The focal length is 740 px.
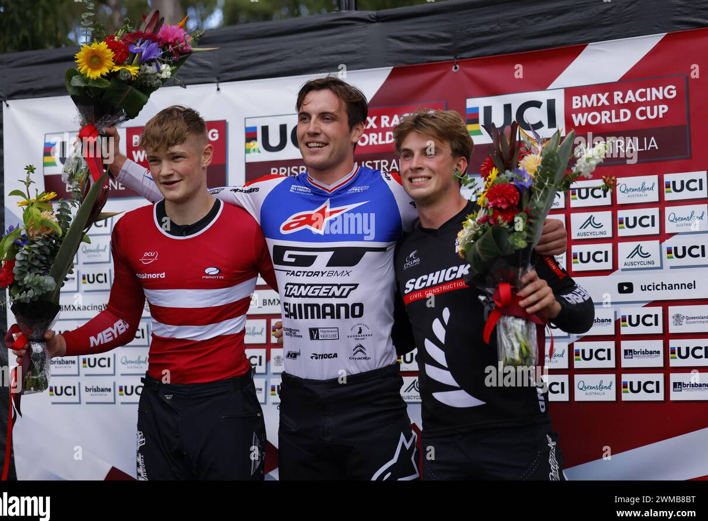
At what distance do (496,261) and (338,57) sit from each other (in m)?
2.08

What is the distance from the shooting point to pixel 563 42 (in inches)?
144

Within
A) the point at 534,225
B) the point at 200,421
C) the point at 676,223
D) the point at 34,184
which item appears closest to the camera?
the point at 534,225

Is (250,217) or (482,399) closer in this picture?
(482,399)

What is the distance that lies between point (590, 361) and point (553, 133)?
3.76 feet

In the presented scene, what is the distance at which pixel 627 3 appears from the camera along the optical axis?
3584 millimetres

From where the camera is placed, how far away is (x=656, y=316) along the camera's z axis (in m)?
3.52

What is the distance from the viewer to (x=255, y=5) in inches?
432

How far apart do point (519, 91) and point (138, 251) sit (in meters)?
2.05

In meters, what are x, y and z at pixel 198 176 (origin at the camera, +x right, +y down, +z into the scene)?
(-0.62, -0.33, 2.92)

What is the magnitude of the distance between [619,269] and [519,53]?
120cm

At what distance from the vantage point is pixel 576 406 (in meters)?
3.65

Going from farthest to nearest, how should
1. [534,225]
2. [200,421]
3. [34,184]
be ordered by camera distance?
[34,184]
[200,421]
[534,225]

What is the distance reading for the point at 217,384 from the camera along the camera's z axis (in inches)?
109

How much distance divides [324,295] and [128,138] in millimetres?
2171

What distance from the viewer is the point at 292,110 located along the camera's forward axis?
4.03 meters

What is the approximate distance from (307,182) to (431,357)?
0.89 m

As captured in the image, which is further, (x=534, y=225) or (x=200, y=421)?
(x=200, y=421)

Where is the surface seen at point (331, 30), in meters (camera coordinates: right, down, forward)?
(-0.12, -1.26, 4.01)

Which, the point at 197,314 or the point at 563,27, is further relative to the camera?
the point at 563,27

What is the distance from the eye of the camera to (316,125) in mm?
2844

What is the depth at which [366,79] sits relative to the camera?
396cm

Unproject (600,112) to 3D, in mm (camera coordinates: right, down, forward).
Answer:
(1203, -724, 3616)
